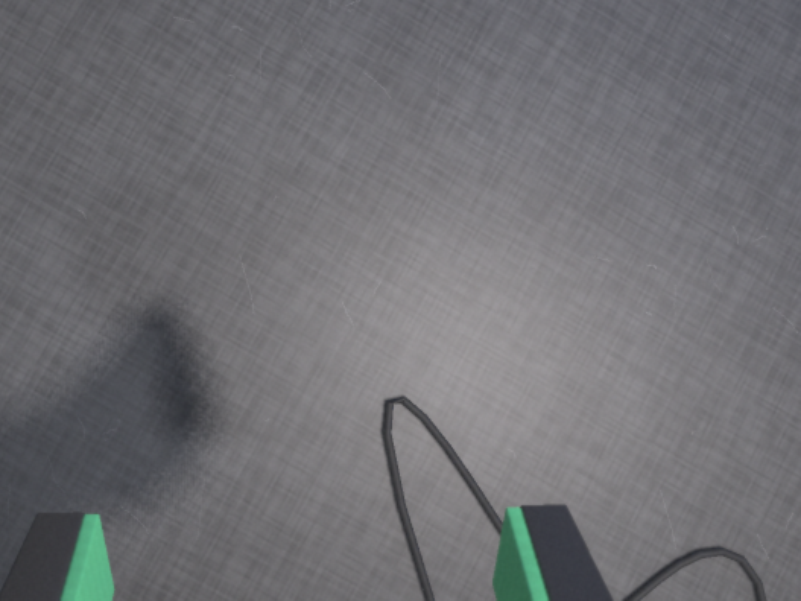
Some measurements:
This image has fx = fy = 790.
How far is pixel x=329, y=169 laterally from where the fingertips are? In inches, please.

Right: 0.5in

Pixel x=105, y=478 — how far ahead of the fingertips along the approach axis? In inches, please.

5.0in

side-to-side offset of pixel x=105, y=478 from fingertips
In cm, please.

Left: 7.6cm

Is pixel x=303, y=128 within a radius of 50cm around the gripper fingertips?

Yes

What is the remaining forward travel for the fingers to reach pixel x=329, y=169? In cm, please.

19.9cm

